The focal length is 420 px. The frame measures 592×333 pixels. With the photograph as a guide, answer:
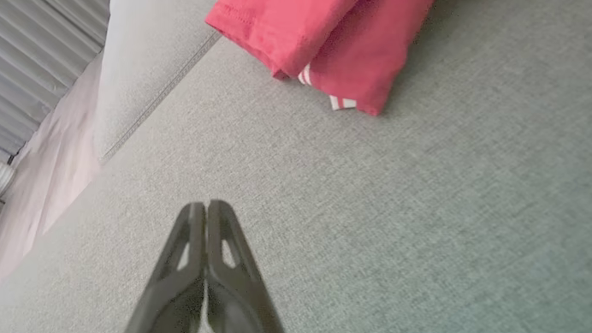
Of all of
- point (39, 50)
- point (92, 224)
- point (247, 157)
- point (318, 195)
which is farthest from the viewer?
point (39, 50)

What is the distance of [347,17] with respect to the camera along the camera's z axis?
20.2 centimetres

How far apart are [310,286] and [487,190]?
7.4cm

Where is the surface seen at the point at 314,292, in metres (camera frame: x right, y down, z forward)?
(0.007, 0.052, 0.177)

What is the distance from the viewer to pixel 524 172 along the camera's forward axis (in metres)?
0.159

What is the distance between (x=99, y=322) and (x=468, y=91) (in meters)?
0.240

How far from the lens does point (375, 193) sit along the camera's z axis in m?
0.186

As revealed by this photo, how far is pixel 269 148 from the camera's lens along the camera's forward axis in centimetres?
24.2

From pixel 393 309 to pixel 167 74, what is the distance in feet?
1.730

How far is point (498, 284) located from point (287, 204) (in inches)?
3.71

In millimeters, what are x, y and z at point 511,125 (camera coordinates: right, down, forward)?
(76, -15, 171)

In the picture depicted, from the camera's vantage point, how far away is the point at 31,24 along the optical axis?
3.224 meters

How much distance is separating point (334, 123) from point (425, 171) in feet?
0.190

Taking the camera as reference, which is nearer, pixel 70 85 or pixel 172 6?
pixel 172 6

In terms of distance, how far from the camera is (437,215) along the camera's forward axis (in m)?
0.167

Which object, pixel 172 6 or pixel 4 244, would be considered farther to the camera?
pixel 4 244

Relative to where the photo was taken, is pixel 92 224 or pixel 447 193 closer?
pixel 447 193

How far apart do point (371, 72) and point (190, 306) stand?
0.500 ft

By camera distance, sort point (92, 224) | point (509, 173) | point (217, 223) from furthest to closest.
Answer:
1. point (92, 224)
2. point (509, 173)
3. point (217, 223)

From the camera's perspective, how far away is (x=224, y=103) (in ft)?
1.016

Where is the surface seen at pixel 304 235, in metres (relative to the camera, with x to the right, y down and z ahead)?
(0.004, 0.031, 0.194)

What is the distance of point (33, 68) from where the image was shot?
340.0 centimetres

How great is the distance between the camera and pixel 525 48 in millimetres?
185
